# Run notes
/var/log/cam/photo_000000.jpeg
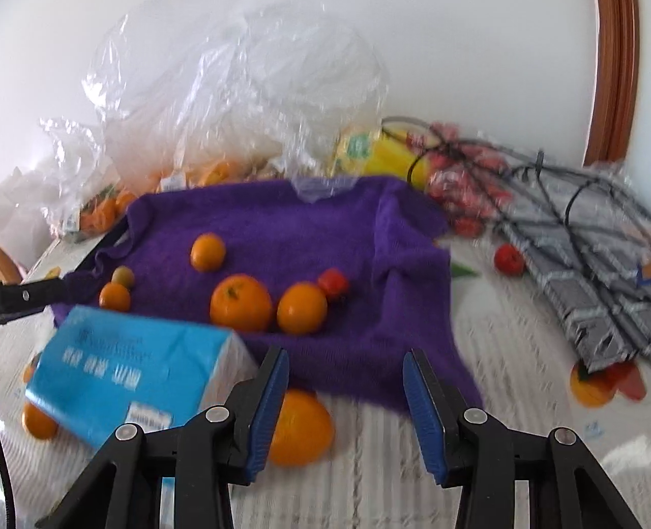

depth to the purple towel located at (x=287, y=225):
0.321m.
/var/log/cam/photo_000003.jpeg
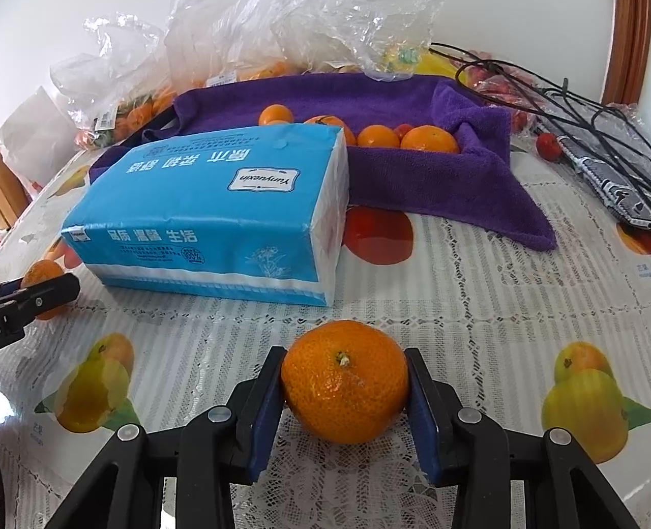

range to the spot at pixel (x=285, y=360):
0.102m.
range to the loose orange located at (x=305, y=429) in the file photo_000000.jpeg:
0.136m.
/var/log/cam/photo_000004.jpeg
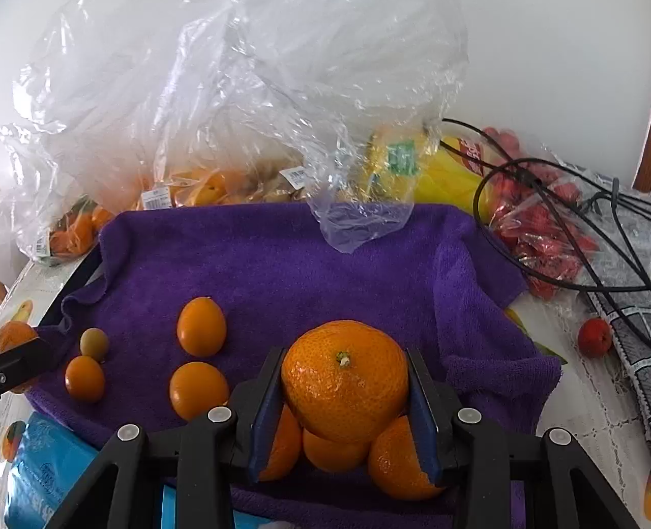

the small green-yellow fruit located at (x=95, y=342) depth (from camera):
0.181m.
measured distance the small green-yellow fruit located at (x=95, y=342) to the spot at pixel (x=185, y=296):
0.084m.
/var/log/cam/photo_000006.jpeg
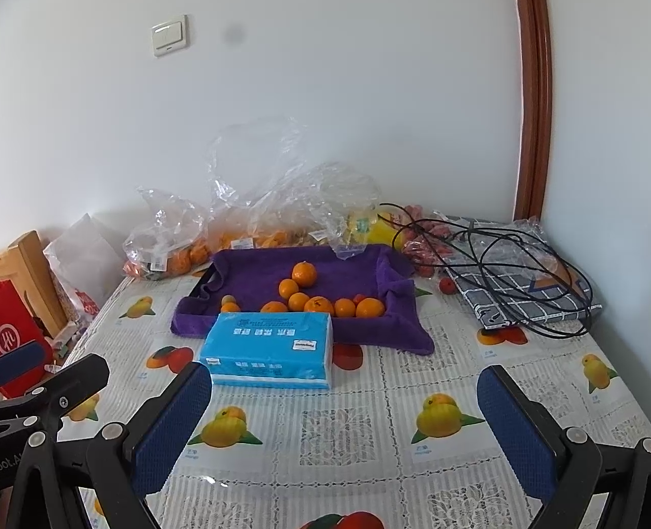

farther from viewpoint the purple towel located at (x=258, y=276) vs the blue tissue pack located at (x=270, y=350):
The purple towel.
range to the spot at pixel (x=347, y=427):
0.307m.
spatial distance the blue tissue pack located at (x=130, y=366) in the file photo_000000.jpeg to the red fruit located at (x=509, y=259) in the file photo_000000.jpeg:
0.274m.
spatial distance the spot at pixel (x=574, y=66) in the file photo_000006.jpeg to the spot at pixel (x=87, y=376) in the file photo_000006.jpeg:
0.799m.
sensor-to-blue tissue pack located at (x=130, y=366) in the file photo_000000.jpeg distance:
0.135m.
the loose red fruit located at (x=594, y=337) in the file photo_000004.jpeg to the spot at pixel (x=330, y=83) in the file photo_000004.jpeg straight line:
0.232m.
